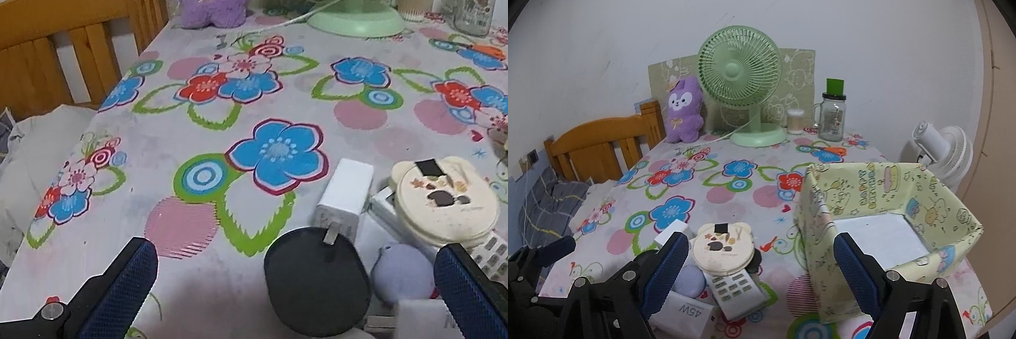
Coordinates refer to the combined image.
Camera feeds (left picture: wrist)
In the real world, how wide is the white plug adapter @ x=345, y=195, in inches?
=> It's about 1.0 in across.
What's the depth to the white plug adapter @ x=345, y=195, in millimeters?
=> Approximately 197 mm.
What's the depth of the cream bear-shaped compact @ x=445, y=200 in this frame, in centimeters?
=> 19.8 cm from the camera.
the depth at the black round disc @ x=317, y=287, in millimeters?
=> Somewhere near 169 mm.
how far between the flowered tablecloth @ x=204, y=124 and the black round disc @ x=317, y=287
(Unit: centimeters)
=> Approximately 20.3 cm.
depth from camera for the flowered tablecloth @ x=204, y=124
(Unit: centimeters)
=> About 31.7 cm from the camera.
